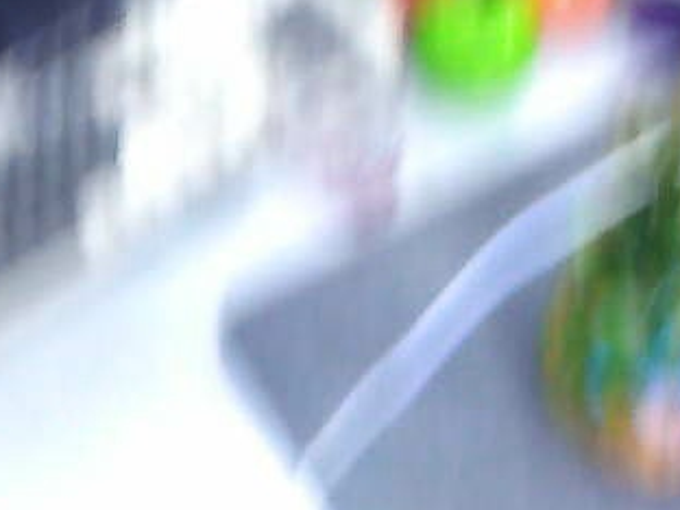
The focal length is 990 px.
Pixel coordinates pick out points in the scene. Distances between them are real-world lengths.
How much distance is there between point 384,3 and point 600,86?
14.6cm

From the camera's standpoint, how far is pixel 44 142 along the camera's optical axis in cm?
59.2

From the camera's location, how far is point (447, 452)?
0.50 metres

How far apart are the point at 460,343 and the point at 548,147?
0.14 meters

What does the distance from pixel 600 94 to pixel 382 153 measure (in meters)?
0.15

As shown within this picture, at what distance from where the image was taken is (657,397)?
44.1cm

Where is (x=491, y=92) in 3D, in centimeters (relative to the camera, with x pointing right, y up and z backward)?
(9.5, 10.2, -62.2)

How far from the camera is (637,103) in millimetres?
598

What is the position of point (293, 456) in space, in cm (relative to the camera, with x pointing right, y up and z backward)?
(-2.4, -10.4, -51.5)

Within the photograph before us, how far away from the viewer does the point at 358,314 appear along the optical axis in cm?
54.3

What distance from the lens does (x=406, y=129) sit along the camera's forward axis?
0.62 metres

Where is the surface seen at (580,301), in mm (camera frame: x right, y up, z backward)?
(110, -21, -456)

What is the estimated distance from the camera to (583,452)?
0.50 m

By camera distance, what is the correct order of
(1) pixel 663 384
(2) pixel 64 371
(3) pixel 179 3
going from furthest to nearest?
(3) pixel 179 3 > (2) pixel 64 371 > (1) pixel 663 384

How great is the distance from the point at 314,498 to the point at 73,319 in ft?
0.60

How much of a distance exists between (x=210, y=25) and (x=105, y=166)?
11.6cm

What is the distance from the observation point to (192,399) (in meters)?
0.55

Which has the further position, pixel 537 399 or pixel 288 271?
pixel 288 271

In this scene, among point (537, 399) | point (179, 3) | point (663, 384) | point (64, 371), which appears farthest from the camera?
point (179, 3)

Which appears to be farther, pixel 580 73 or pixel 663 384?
pixel 580 73

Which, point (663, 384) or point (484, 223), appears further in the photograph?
point (484, 223)

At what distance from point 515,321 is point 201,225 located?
0.20 metres

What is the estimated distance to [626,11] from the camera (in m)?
0.65
